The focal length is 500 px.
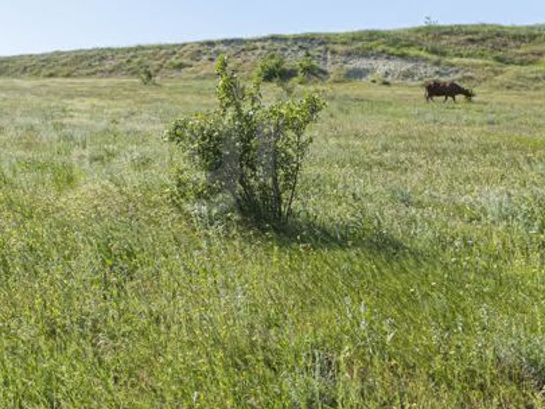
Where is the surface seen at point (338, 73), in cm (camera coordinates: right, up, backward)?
(799, 1785, -7112)

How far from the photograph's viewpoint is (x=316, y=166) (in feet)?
42.4

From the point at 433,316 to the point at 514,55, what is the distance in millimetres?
79386

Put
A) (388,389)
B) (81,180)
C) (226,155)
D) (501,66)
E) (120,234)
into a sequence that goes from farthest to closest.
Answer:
(501,66), (81,180), (226,155), (120,234), (388,389)

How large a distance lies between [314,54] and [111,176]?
75.4 meters

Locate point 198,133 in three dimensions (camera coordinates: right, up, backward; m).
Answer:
(-1.13, 1.05, -7.39)

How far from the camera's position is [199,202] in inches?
287

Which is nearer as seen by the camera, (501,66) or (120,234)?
(120,234)

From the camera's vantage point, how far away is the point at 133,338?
3.98m

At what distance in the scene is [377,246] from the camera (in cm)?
660

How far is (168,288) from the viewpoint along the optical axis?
4.88 metres

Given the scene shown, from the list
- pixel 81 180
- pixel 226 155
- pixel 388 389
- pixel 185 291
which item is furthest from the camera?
pixel 81 180

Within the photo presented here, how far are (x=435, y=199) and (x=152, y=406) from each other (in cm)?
748

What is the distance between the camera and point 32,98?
37104 mm

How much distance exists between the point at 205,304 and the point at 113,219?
2.69 meters

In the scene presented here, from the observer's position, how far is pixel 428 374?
400 centimetres

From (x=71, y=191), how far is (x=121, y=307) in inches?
178

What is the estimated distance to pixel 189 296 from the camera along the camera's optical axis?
15.5 feet

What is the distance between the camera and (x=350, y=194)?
9583 millimetres

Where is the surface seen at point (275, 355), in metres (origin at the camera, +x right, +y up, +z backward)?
(-0.04, -1.09, -3.95)

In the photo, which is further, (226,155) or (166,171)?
(166,171)

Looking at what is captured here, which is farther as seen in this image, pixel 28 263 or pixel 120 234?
pixel 120 234

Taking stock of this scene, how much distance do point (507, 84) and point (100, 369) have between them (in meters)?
60.9
